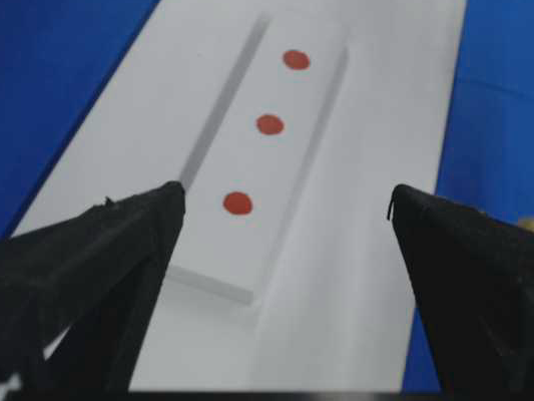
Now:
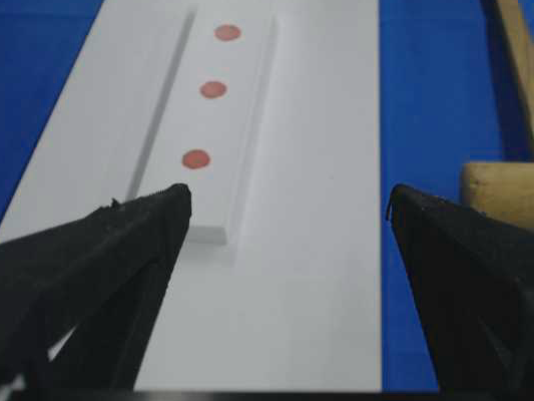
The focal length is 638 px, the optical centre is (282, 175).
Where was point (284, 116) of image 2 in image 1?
[335, 168]
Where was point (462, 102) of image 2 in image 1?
[520, 196]
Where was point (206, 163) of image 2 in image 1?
[248, 211]
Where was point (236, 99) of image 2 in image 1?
[291, 141]
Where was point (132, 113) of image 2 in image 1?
[179, 126]
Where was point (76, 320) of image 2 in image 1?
on the gripper
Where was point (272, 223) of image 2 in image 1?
[301, 290]
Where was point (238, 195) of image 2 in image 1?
[274, 254]
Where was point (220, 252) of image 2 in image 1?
[243, 311]
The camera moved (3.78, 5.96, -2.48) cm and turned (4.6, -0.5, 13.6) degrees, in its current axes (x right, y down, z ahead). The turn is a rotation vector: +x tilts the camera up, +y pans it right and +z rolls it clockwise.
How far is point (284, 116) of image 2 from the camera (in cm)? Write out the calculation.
In image 1: (335, 168)
Lens distortion: small
Without the rotation = (335, 168) rotated by (-4.6, 0.5, -13.6) degrees = (344, 206)
Shift in y = 206 - 116 = 90 px
Pixels from centre = 206 - 175 = 31 px
Depth = (focal length * move down - pixels from centre * move ahead) / shift = (638 * 5.96 - 31 * (-2.48)) / 90 = (3802.48 - (-76.88)) / 90 = 3879.36 / 90 = 43.1 cm
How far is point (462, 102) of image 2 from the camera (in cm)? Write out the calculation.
In image 1: (520, 196)
Lens distortion: small
Without the rotation = (520, 196) rotated by (-4.6, 0.5, -13.6) degrees = (531, 189)
Shift in y = 189 - 102 = 87 px
Pixels from centre = 189 - 175 = 14 px
Depth = (focal length * move down - pixels from centre * move ahead) / shift = (638 * 5.96 - 14 * (-2.48)) / 87 = (3802.48 - (-34.72)) / 87 = 3837.2 / 87 = 44.1 cm
